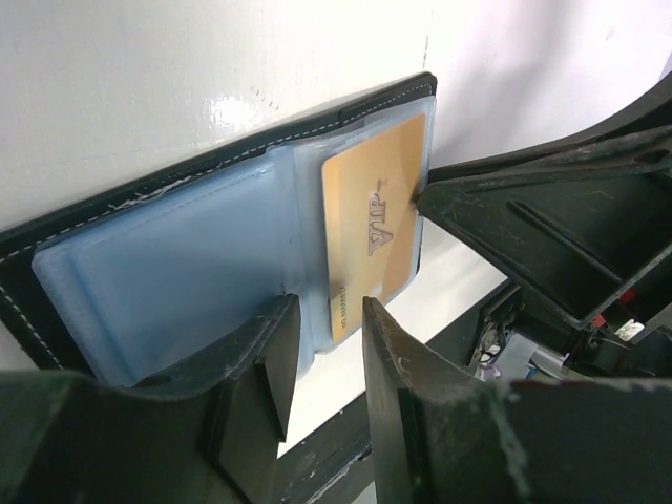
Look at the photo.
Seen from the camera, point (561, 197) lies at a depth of 6.0 inches.
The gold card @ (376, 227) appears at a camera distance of 6.4 inches.
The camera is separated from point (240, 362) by 3.3 inches.
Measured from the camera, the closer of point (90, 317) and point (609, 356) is point (90, 317).
